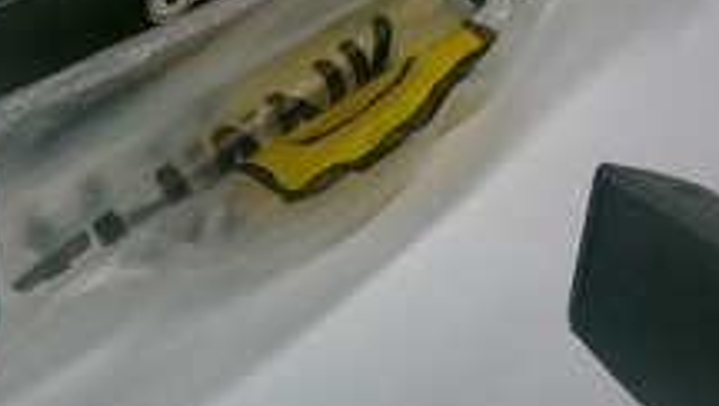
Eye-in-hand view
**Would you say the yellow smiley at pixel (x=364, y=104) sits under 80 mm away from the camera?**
no

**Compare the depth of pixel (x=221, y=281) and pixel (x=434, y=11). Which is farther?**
pixel (x=434, y=11)

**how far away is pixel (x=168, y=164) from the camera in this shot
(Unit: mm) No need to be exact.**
Estimated at 163 mm.

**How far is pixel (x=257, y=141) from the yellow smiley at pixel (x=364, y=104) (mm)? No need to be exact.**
32 mm

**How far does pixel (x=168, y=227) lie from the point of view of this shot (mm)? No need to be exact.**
Its depth is about 163 mm.

